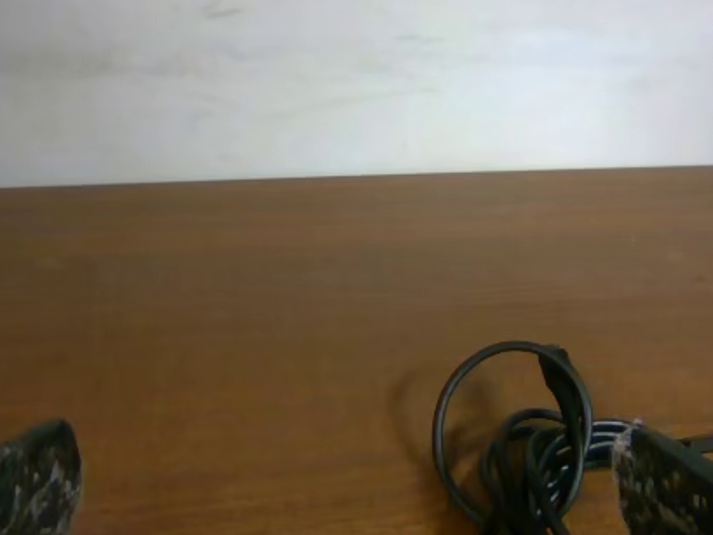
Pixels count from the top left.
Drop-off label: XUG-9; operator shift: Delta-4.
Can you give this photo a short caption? A coiled black cable lies on a brown wooden surface between two gripper fingers.
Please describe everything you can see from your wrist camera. I see a brown, wood-grained surface with a pale, faintly marked area beyond it. A bundle of black cable sits at the lower right, with one loop standing up from the rest. The dark, speckled tips of my gripper show in the two bottom corners.
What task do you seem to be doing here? Possibly picking up or moving a cable.
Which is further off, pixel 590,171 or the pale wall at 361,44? pixel 590,171
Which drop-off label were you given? XUG-9
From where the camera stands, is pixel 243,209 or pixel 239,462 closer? pixel 239,462
